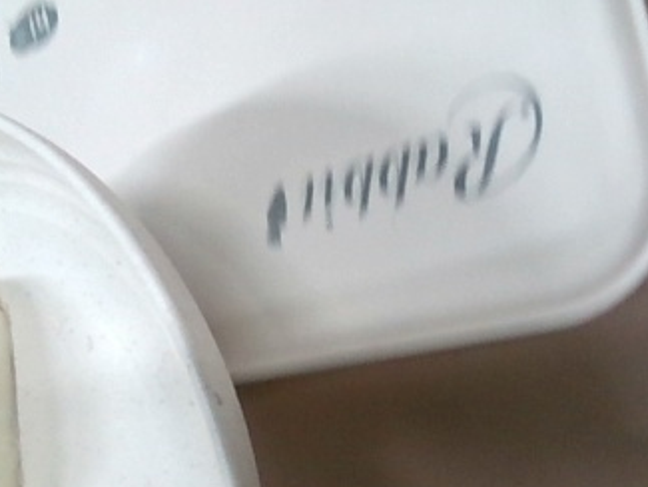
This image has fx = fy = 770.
- If you measured from the camera, would the plate at pixel (86, 374) or the tray at pixel (268, 32) be closer?
= plate
- What distance is the point at (365, 356) from the camera at? Report lengths in mm. A rough figure will do. Number only.
= 220
- Identify the one closer to the camera: the point at (381, 282) or the point at (126, 234).
= point at (126, 234)
- Work out how much farther the point at (359, 252) lies from the camera than the point at (625, 140) does. Report lengths in mm. A rough figure will do. Number only.
= 36
